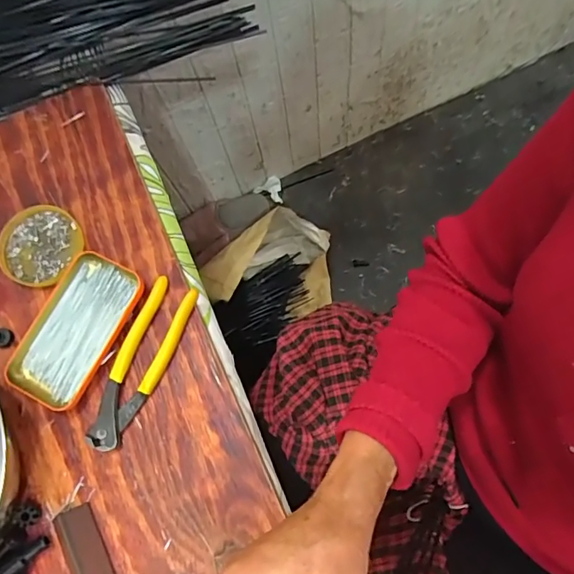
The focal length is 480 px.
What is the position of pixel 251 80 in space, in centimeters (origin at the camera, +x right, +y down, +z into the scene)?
(-7.3, -42.0, 102.2)

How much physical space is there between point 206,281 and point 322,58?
53.7 cm

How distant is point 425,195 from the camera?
134.3 cm

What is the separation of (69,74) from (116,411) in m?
0.397

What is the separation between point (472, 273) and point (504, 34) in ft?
4.033

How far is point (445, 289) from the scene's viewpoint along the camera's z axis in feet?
1.158

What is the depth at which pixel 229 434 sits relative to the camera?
0.428 meters

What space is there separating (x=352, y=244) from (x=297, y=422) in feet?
2.755

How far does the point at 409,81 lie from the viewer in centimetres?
127.5

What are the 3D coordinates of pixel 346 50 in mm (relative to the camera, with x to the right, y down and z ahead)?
(130, -509, 1082)

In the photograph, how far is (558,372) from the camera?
26.0 centimetres

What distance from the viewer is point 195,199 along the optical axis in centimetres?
128.5

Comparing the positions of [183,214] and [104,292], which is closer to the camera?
[104,292]

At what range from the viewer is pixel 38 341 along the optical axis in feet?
1.519

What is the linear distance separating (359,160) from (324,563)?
1.268m

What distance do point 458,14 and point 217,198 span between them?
721 mm

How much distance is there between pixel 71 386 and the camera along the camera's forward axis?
0.452m

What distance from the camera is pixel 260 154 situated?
49.80 inches

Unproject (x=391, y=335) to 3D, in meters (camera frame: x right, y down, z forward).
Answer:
(0.076, 0.035, 0.347)

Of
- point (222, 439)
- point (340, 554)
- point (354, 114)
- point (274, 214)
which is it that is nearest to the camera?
point (340, 554)

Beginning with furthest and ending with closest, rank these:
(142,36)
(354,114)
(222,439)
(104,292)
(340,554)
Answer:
1. (354,114)
2. (142,36)
3. (104,292)
4. (222,439)
5. (340,554)

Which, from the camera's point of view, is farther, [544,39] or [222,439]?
[544,39]

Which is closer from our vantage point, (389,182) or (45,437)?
(45,437)
